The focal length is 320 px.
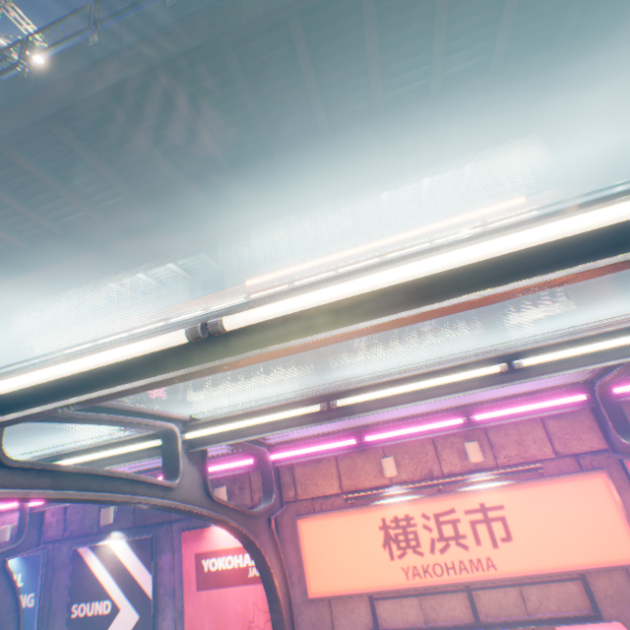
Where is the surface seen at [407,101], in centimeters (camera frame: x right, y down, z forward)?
(287, -665, 983)

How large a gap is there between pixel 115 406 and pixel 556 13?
44.7 ft

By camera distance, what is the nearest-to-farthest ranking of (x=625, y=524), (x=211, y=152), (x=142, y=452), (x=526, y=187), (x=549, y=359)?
(x=549, y=359) < (x=142, y=452) < (x=625, y=524) < (x=211, y=152) < (x=526, y=187)

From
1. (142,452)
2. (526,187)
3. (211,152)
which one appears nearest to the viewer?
(142,452)

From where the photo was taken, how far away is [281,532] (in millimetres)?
7840

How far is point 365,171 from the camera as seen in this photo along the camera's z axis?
10.4 m

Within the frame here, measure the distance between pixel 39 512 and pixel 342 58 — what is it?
15.1m

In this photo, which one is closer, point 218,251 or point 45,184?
point 45,184

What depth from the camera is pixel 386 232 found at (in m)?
14.7

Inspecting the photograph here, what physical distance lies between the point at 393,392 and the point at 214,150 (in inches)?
379

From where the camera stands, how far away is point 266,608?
24.0 feet

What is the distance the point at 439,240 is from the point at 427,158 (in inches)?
235

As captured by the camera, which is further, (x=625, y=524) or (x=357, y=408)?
(x=625, y=524)

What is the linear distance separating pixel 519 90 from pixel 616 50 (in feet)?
8.32

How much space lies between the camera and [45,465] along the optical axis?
2826mm

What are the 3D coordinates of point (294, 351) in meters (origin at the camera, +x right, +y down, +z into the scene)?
(-0.12, 0.22, 1.92)

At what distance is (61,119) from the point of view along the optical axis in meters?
8.51

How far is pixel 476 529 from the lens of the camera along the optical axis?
6645 millimetres

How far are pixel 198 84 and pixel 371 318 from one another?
391 inches

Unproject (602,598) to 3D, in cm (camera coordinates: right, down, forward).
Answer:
(556, 546, 608)

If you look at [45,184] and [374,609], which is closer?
[374,609]

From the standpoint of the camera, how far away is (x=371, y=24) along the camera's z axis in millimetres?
7766

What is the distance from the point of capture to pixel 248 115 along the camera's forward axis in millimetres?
9633
